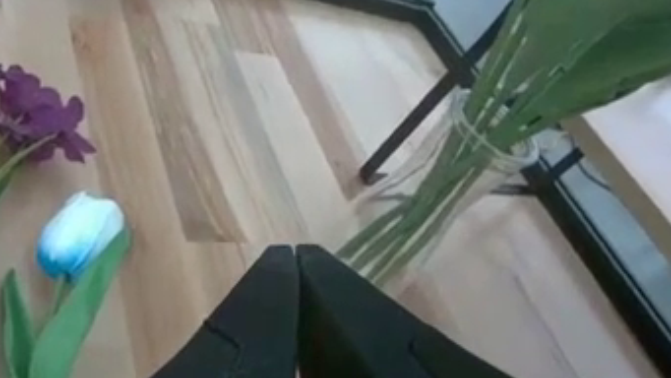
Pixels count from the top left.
farther from viewpoint the surface at (209,148) vs the surface at (304,298) ... The surface at (209,148).
spatial distance the surface at (209,148) to the surface at (20,126) ... 131 millimetres.
3D distance between the surface at (136,42) and the surface at (252,36) ... 116 millimetres.
camera range to the surface at (252,36) ... 523 millimetres.
measured depth of the surface at (20,126) ... 300 millimetres.
the surface at (136,42) range from camera ... 435 millimetres.
depth at the surface at (136,87) ... 406 millimetres.
distance from camera to the surface at (445,152) ... 312 millimetres.
